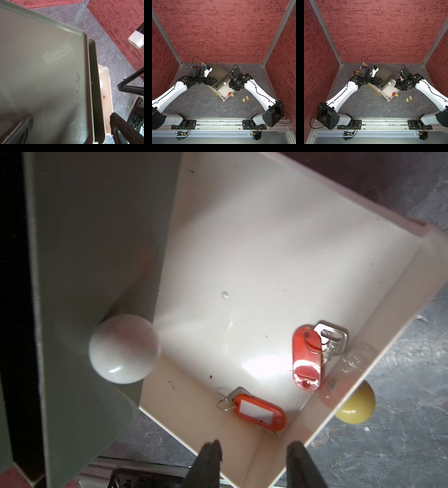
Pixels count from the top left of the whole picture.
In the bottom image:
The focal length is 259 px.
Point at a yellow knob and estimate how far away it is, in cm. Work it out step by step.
Pixel: (355, 405)
Opposite edges: (346, 422), (373, 391)
Apparent size = √((373 − 346)² + (422 − 391)²) = 41 px
Real size ≈ 2.8 cm
Distance = focal length × real size ÷ apparent size = 259 × 2.8 ÷ 41 = 17.7 cm
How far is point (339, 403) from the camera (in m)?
0.14
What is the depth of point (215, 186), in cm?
18.3
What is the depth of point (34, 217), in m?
0.07
